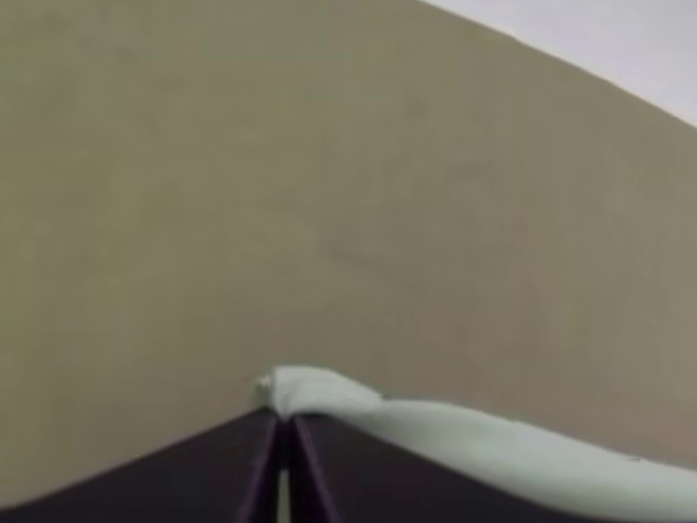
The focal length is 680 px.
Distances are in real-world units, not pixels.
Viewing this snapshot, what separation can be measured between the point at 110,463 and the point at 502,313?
0.447 ft

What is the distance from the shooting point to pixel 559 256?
0.249 meters

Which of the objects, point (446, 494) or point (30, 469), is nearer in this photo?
point (446, 494)

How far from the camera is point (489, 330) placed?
0.222 metres

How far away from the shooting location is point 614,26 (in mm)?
353

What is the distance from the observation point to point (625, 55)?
37.0 cm

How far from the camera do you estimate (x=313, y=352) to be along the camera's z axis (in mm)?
195

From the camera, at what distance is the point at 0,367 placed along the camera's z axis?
15.8 cm

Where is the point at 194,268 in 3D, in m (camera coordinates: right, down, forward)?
(-0.045, 0.002, 0.192)

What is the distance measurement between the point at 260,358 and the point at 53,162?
0.282ft

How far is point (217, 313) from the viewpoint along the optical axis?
0.619 ft

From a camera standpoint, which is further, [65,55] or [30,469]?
[65,55]

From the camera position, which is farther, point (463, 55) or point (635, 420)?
point (463, 55)

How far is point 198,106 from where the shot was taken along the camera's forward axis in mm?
217

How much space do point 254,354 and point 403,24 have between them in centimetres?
16.1

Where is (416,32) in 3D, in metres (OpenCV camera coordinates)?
(0.030, -0.097, 0.275)

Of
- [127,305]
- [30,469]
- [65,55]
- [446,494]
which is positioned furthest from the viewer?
[65,55]

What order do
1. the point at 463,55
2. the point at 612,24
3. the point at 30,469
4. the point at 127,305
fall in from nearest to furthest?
1. the point at 30,469
2. the point at 127,305
3. the point at 463,55
4. the point at 612,24

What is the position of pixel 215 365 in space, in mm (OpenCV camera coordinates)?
(-36, 29, 182)

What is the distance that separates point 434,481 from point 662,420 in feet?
0.675

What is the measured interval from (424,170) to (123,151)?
106 millimetres

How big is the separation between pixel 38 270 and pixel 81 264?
0.013 m

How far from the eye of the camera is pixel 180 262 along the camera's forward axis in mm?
191
